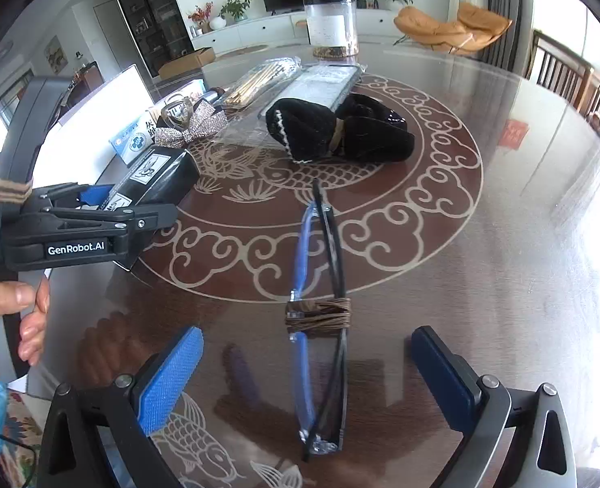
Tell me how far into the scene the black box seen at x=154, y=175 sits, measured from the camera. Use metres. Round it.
0.16 m.
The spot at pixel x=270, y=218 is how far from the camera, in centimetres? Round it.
Somewhere near 16 cm.
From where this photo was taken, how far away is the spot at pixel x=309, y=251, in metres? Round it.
0.15 m, roughly.
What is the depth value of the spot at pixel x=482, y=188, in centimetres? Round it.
15 cm, roughly.
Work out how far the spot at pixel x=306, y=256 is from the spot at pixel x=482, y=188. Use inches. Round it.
They're about 6 in apart.
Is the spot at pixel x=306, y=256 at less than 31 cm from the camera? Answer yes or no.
yes
